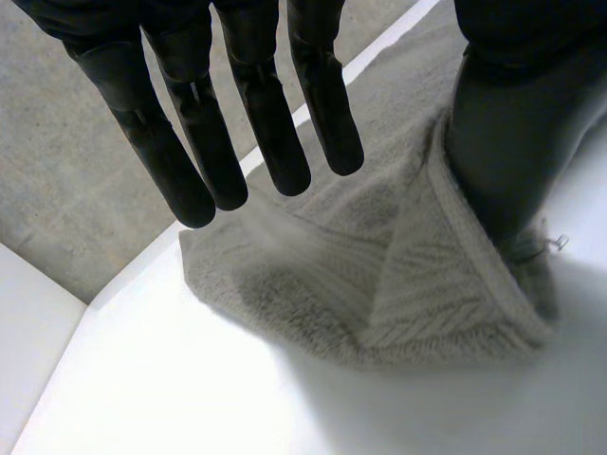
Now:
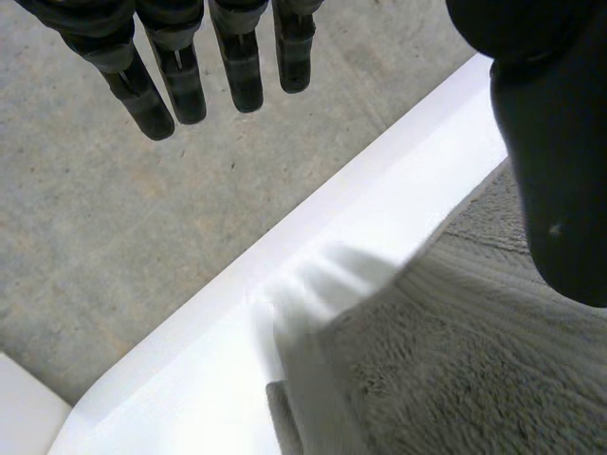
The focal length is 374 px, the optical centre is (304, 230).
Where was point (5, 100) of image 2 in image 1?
[9, 67]
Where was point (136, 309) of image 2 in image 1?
[129, 233]
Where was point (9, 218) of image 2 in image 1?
[24, 164]
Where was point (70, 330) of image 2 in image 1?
[80, 249]
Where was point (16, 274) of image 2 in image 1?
[34, 207]
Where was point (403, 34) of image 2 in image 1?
out of view
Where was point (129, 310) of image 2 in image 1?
[124, 234]
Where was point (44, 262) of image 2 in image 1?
[54, 197]
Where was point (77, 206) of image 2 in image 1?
[76, 153]
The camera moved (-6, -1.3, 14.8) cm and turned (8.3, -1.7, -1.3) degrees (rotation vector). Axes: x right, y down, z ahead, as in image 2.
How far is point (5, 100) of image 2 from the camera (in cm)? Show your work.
Match in image 1: (9, 67)
Lens distortion: small
With the camera's turn undone = (9, 67) rotated by (-8.3, 1.7, 1.3) degrees = (44, 125)
Disparity in x = 44 - 5 = 39 px
Pixels from centre = 44 - 304 = -260 px
Depth = (focal length × move right - pixels from centre × move ahead) / disparity = (374 × (-6) - (-260) × 14.8) / 39 = (-2244 - (-3848)) / 39 = 1604 / 39 = 41.1 cm
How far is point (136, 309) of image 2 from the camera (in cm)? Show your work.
Match in image 1: (129, 233)
Lens distortion: small
With the camera's turn undone = (129, 233) rotated by (-8.3, 1.7, 1.3) degrees = (140, 283)
Disparity in y = 283 - 309 = -26 px
Pixels from centre = 283 - 230 = 53 px
Depth = (focal length × move down - pixels from centre × move ahead) / disparity = (374 × (-1.3) - 53 × 14.8) / (-26) = (-486.2 - 784.4) / (-26) = -1270.6 / (-26) = 48.9 cm
